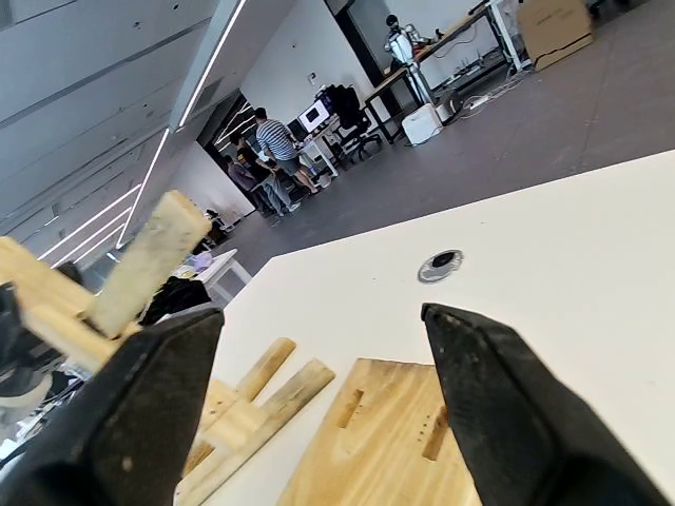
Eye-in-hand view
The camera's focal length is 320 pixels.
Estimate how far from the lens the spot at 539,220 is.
about 34.4 centimetres

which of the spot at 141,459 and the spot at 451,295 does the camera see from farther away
the spot at 451,295

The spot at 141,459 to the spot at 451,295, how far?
about 33.5 centimetres

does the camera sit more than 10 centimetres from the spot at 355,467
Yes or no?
yes

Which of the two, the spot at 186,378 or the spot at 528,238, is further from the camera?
the spot at 528,238

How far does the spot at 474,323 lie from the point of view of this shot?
about 7.6 centimetres

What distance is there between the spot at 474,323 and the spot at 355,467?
about 19.0 centimetres

